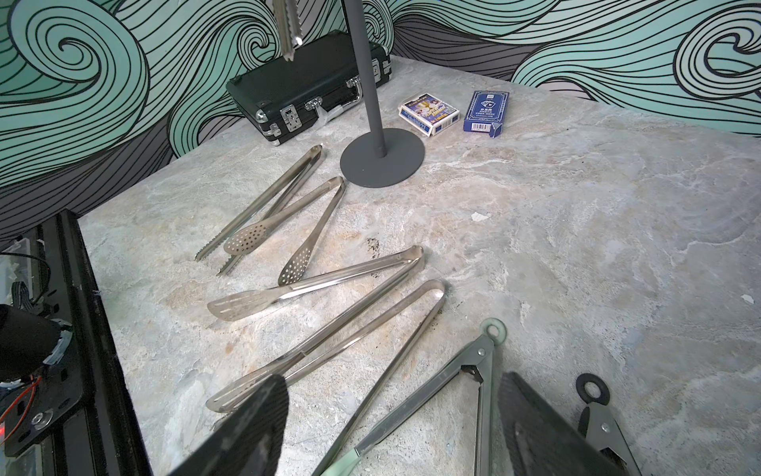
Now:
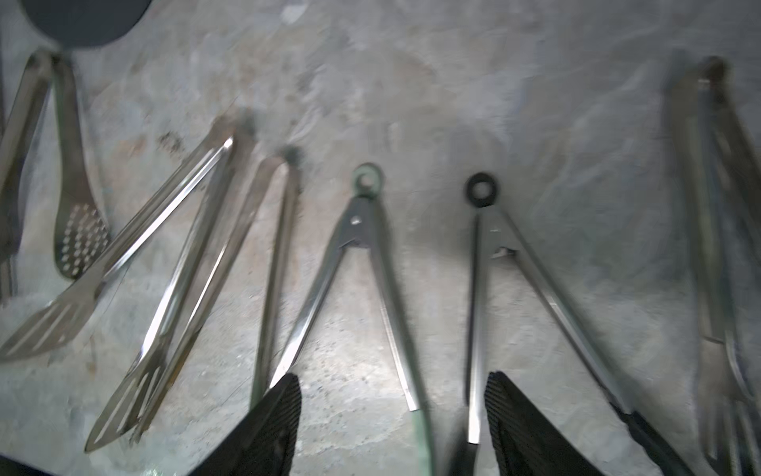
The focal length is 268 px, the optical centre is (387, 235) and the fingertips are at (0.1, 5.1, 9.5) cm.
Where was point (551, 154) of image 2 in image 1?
[665, 395]
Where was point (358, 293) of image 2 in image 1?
[454, 416]
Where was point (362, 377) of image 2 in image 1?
out of view
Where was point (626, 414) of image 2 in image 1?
out of view
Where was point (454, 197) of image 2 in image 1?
[564, 381]
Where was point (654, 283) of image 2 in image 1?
out of view
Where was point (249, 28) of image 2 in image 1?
[449, 213]
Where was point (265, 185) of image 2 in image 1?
[418, 296]
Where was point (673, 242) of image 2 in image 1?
out of view
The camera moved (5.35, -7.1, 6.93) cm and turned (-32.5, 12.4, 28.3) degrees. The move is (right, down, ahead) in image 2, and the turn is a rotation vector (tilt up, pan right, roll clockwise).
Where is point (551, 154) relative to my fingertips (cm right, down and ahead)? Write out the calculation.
Same point in image 1: (665, 395)
Lens distortion: small, but non-square pixels can throw off triangulation
Depth ~ 19.3 cm
Right of the camera ~ 11.8 cm
Down from the camera ~ -5.4 cm
From the fingertips = (right, down, depth) - fingertips = (11.8, -5.4, 19.3) - (0.1, 5.1, 9.5) = (11.7, -10.5, 9.8) cm
Would closing now pinch that exact spot? no
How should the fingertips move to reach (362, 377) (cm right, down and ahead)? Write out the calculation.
Same point in image 1: out of view, so can't triangulate
Depth ~ 20.3 cm
Right of the camera ~ -1.9 cm
Down from the camera ~ 10.0 cm
From the fingertips = (right, down, depth) - fingertips = (-1.9, 10.0, 20.3) - (0.1, 5.1, 9.5) = (-2.0, 4.9, 10.8) cm
Would closing now pinch that exact spot? no
